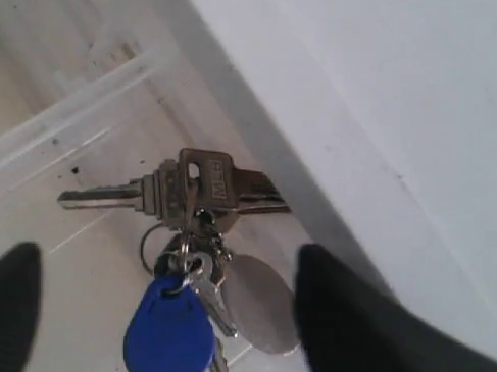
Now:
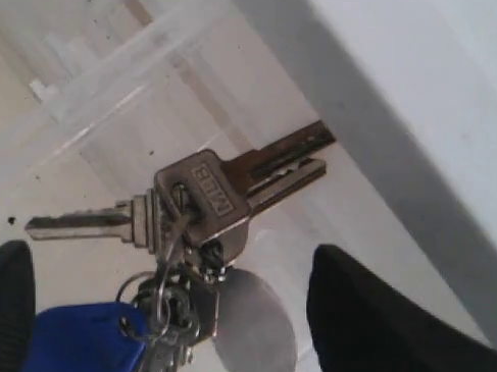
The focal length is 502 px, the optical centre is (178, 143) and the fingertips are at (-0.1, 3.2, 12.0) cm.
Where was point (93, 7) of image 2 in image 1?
[93, 50]
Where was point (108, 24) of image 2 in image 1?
[104, 65]
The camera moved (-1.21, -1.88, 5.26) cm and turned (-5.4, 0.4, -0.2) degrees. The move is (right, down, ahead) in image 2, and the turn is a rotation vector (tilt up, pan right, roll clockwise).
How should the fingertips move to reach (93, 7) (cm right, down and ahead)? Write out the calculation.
In image 1: (93, 50)
Lens distortion: small
Without the rotation = (93, 50) rotated by (5.4, -0.4, 0.2) degrees = (88, 0)
Parallax in y = 0 − 7 = -7 px, too small to triangulate
Estimated depth ≈ 30.2 cm
Right of the camera = (x − centre x) × depth / focal length = (93 − 178) × 30.2 / 502 = -5.1 cm
Down from the camera = (y − centre y) × depth / focal length = (7 − 143) × 30.2 / 502 = -8.2 cm
From the fingertips = (right, down, depth) − fingertips = (-5.1, -8.2, 30.2) − (-0.1, 3.2, 12.0) = (-5.0, -11.4, 18.2) cm
Between the fingers? no
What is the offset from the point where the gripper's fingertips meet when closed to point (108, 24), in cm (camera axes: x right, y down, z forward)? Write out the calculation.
In image 1: (104, 65)
Lens distortion: small
Without the rotation = (104, 65) rotated by (5.4, -0.4, 0.2) degrees = (99, 15)
Parallax in x = 99 − 108 = -9 px, too small to triangulate
Estimated depth ≈ 30.4 cm
Right of the camera = (x − centre x) × depth / focal length = (108 − 178) × 30.4 / 502 = -4.2 cm
Down from the camera = (y − centre y) × depth / focal length = (24 − 143) × 30.4 / 502 = -7.2 cm
From the fingertips = (right, down, depth) − fingertips = (-4.2, -7.2, 30.4) − (-0.1, 3.2, 12.0) = (-4.1, -10.4, 18.4) cm
Between the fingers? no
